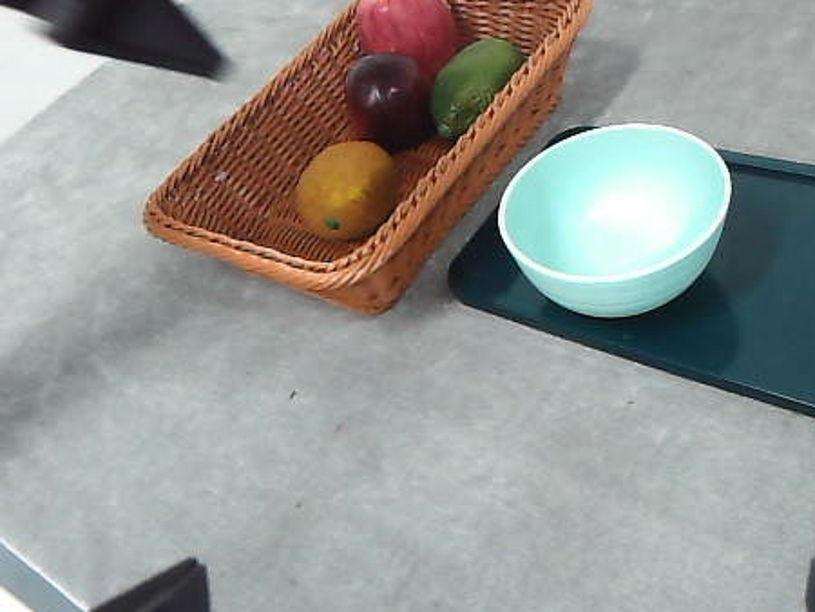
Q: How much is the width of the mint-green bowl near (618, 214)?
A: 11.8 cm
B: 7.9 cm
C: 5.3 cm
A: A
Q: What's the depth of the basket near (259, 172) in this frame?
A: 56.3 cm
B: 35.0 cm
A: A
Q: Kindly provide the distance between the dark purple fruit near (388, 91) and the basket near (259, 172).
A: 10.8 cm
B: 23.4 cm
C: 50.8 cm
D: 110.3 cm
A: A
